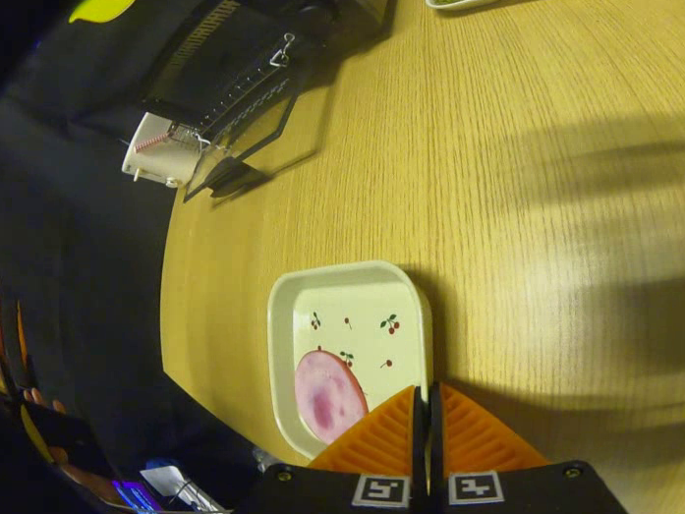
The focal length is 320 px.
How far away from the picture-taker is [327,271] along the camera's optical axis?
0.625 feet

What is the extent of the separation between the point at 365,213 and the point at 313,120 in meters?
0.158

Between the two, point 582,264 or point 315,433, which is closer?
point 582,264

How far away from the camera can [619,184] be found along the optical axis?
0.100m

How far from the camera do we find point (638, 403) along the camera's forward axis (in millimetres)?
76

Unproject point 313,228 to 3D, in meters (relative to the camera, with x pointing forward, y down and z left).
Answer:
(0.254, -0.026, 0.024)

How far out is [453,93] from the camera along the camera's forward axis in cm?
17.9

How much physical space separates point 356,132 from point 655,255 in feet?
0.755

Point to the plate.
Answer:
(352, 293)

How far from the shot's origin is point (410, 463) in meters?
0.077

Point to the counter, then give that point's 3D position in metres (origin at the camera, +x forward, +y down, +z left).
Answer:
(579, 194), at (0.115, -0.035, -0.109)

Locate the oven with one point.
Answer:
[254, 45]

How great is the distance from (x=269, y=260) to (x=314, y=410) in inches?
6.18

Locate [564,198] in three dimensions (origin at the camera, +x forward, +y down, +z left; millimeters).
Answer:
(120, -33, -104)

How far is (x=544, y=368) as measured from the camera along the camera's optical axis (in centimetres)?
11.3

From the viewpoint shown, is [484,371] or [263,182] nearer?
[484,371]

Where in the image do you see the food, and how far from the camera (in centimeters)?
(328, 396), 19.2 centimeters

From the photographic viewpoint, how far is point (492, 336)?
0.136 m

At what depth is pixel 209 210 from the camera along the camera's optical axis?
1.537ft

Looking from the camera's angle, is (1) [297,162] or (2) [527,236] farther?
(1) [297,162]

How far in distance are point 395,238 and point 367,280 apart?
0.114 ft
